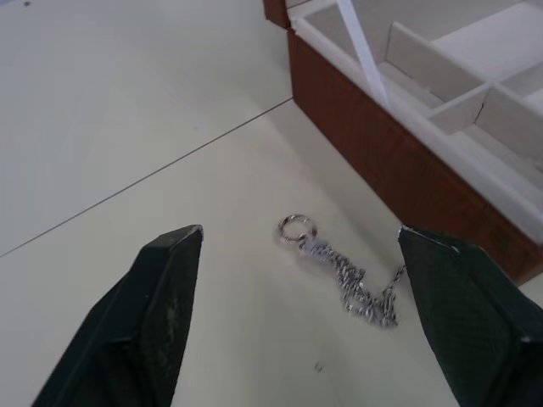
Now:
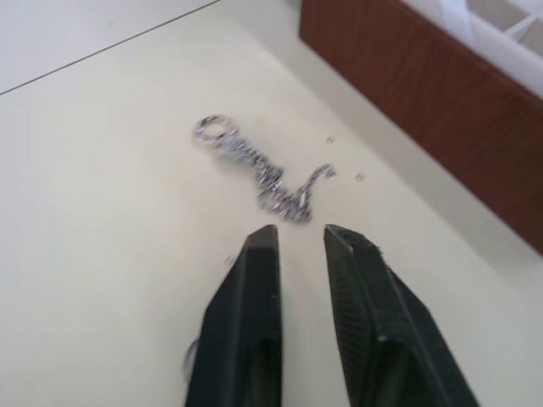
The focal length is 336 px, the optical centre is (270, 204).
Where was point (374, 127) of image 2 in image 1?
hidden
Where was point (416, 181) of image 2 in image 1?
hidden
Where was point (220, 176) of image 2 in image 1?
[304, 277]
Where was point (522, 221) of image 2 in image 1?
out of view
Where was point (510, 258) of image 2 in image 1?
out of view
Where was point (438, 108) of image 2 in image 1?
hidden
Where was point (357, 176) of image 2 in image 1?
hidden
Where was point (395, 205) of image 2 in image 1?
hidden
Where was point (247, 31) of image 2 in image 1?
[318, 130]
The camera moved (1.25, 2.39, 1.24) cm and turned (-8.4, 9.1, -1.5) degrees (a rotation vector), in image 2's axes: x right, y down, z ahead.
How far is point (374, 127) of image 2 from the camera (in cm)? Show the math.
In image 1: hidden, so can't triangulate
Estimated depth ≈ 16.9 cm
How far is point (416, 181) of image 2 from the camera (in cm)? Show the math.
In image 1: hidden, so can't triangulate
Estimated depth ≈ 15.6 cm
